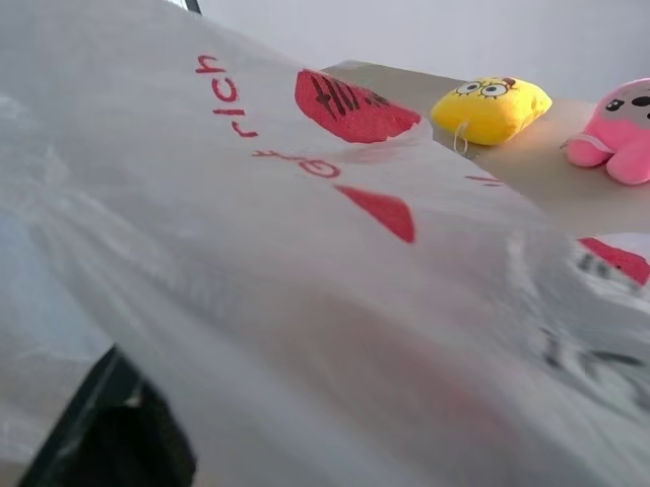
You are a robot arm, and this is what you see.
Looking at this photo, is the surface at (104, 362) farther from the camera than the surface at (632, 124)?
Nope.
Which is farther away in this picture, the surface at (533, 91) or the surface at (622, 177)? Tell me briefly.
That would be the surface at (533, 91).
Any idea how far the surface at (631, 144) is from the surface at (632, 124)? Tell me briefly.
I get 1.7 centimeters.
